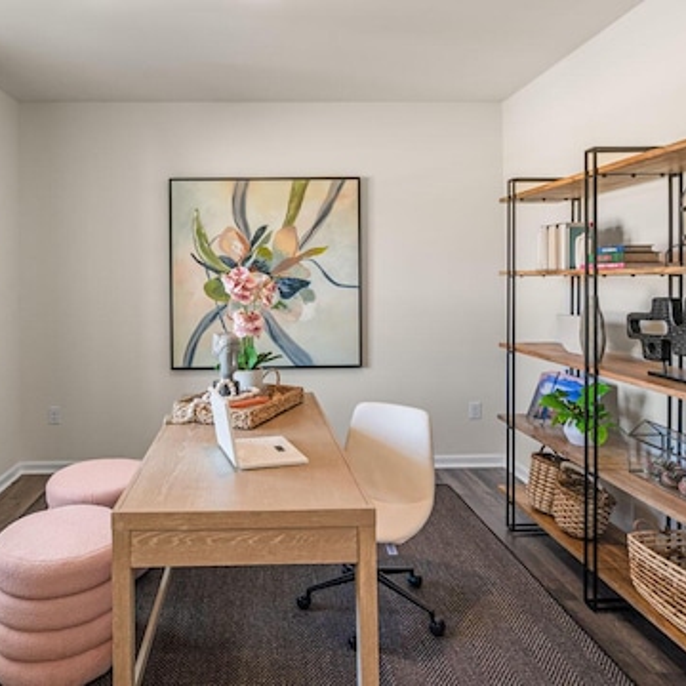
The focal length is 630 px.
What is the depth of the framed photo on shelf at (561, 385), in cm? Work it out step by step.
Edges: (562, 370), (544, 421)
Physical size ≈ 29.3 cm
Size in pixels = √((562 − 544)² + (421 − 370)²) = 54 px
Distance = focal length × physical size / size in pixels = 630 × 29.3 / 54 = 341.8 cm
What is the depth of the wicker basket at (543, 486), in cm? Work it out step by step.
Edges: (549, 451), (534, 509)
Physical size ≈ 30.5 cm
Size in pixels = √((549 − 534)² + (509 − 451)²) = 60 px
Distance = focal length × physical size / size in pixels = 630 × 30.5 / 60 = 320.2 cm
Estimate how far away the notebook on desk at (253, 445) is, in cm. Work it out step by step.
Edges: (209, 393), (308, 461)
Physical size ≈ 37.6 cm
Size in pixels = √((308 − 209)² + (461 − 393)²) = 120 px
Distance = focal length × physical size / size in pixels = 630 × 37.6 / 120 = 197.4 cm
